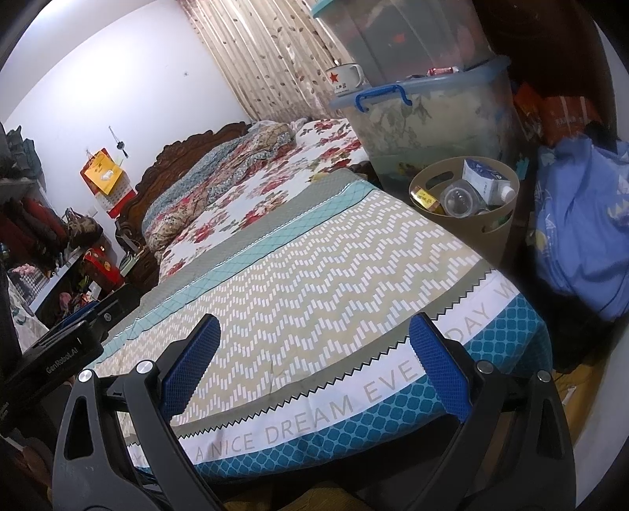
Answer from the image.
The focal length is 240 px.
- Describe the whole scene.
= A black gripper with two blue-padded fingers faces a surface covered by a beige, grey and blue patterned cloth with lettering on it. Behind it are a bed with a carved wooden headboard and floral bedding, a light patterned curtain, and a wall calendar. Stacked plastic bins, a beige basket holding small items and a blue bag are on the right, while clothes and bags crowd the left side.
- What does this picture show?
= It shows a cluttered bedroom seen past a black gripper with blue pads, with a patterned cloth spread out in front and a bed with floral bedding behind it.
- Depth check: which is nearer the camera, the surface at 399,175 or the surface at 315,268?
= surface at 315,268
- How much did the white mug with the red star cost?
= The photo doesn't show what the mug cost.
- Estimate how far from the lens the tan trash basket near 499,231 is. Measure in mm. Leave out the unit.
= 312
